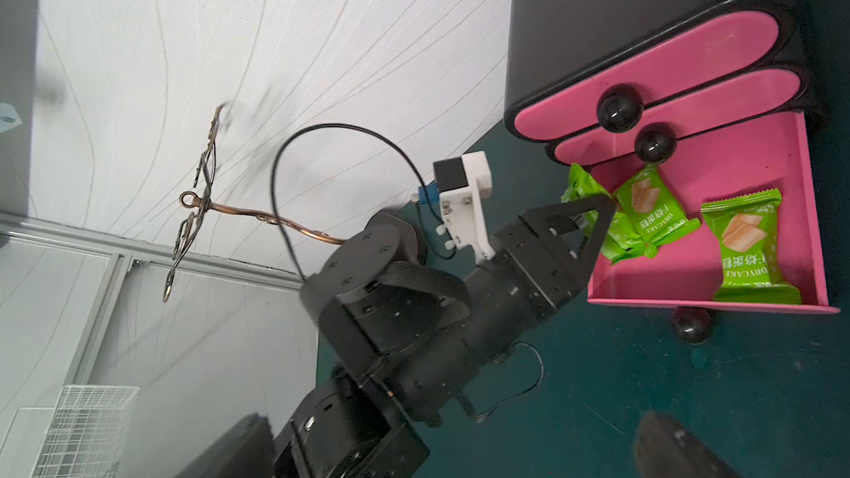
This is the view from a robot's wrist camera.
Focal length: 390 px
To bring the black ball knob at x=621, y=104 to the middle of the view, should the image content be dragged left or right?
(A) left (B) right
(A)

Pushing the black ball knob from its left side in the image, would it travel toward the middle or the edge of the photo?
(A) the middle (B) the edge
(B)

